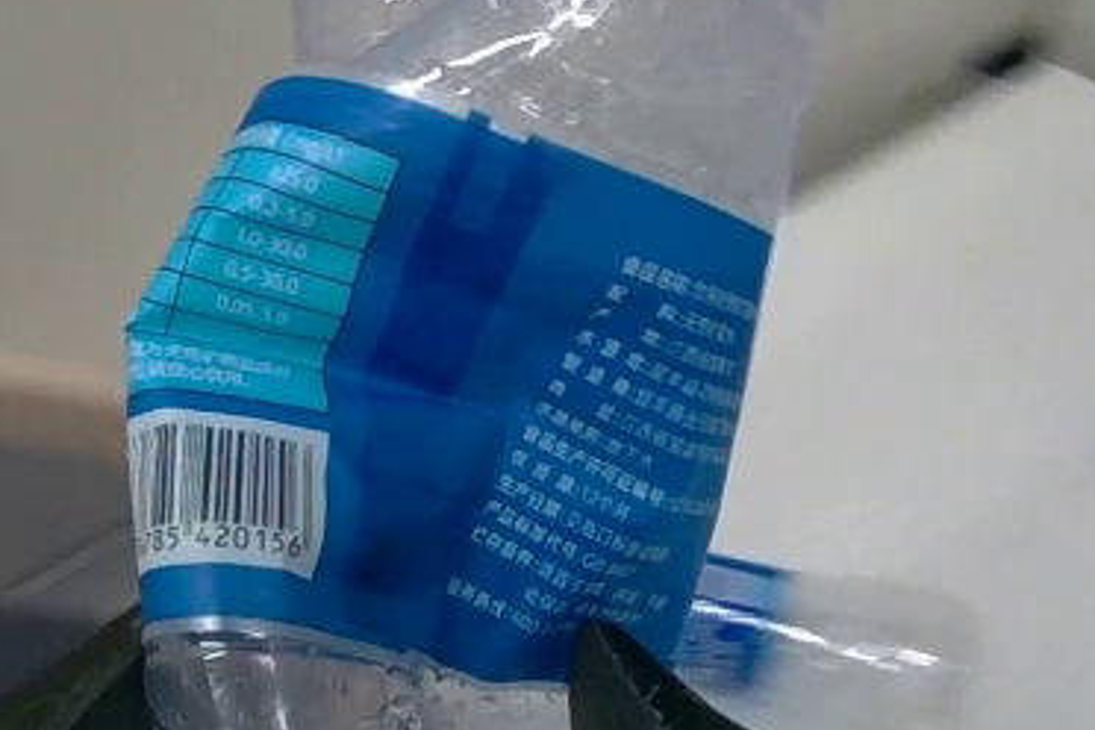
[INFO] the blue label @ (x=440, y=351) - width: 7 cm.
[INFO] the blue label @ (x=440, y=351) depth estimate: 13 cm.
